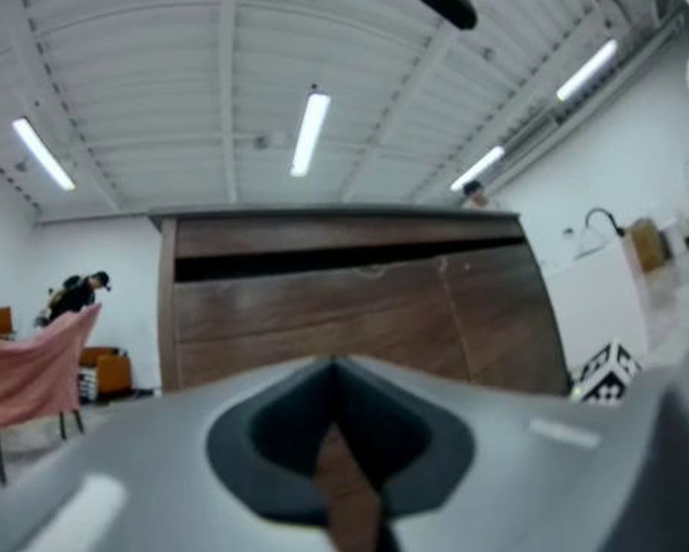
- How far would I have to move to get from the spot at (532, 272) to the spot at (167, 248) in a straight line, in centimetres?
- Just about 73.1 centimetres.
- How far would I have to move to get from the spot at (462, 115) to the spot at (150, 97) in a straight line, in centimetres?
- Just about 384.3 centimetres.
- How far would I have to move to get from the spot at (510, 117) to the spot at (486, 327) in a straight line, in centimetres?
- Just about 376.6 centimetres.
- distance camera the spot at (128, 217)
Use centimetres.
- About 253.5 centimetres from the camera.
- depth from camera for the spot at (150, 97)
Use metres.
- 1.294 metres or so.
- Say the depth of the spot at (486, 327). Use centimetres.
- I'd say 35.7 centimetres.
